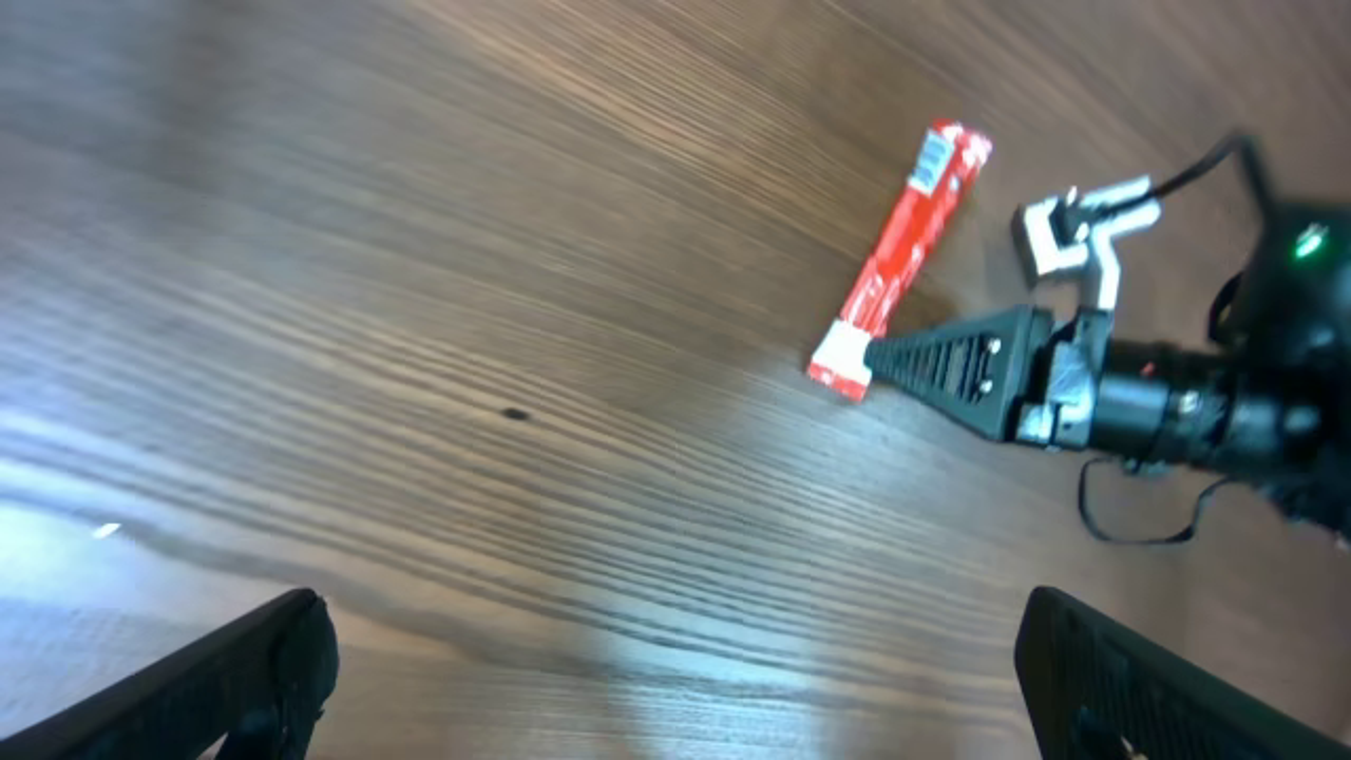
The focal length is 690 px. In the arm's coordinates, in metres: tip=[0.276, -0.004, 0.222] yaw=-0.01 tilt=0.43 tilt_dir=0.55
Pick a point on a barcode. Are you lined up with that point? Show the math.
Barcode: pixel (936, 155)
Where the gripper would land: (485, 343)
Offset right in the image ≈ 0.240 m
Offset up in the image ≈ 0.090 m
Image right, in the arm's axes = (cos(yaw), sin(yaw)) = (cos(-0.01), sin(-0.01)) = (1.000, -0.010)
Image up, in the arm's axes = (-sin(yaw), cos(yaw)) = (0.010, 1.000)
Move = offset right × image right + offset up × image up = 0.240 × (1.000, -0.010) + 0.090 × (0.010, 1.000) = (0.241, 0.088) m
Goal = tip + move = (0.276, -0.004) + (0.241, 0.088) = (0.517, 0.084) m
Distance to move = √(0.241² + 0.088²) = 0.257 m
Lined up (within 0.02 m)? 0.257 ≥ 0.02, so no
